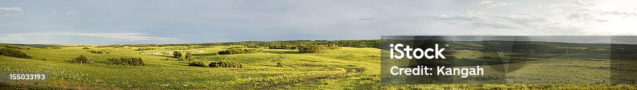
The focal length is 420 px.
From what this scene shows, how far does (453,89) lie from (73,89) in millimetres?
23629

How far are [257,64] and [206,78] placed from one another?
14.8 metres

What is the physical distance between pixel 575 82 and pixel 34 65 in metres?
43.5

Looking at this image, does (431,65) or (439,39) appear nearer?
(431,65)

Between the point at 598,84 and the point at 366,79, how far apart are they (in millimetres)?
15469

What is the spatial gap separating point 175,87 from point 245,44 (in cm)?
3487

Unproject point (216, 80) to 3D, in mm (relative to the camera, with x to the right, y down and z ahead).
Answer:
(-7713, 2696, 31969)

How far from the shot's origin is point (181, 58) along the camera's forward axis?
47.6 metres

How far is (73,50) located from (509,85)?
4627 cm

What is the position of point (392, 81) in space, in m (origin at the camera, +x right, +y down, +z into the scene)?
(5.32, 2.62, 30.59)

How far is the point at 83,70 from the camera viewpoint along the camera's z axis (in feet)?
119

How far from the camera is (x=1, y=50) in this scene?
4256cm

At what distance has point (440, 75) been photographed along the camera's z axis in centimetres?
3341

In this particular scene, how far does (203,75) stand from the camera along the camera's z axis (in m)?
36.5

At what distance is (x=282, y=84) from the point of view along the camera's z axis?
29.4m

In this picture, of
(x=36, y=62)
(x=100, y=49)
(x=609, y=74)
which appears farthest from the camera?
(x=100, y=49)

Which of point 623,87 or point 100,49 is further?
point 100,49

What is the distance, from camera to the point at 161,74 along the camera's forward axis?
35.8 m

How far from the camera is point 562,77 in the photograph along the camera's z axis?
109ft

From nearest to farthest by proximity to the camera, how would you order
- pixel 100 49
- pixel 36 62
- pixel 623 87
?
pixel 623 87 < pixel 36 62 < pixel 100 49

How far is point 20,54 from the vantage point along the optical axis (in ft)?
142

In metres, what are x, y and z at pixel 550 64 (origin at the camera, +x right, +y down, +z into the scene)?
(27.01, 2.21, 49.31)

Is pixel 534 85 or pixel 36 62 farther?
pixel 36 62
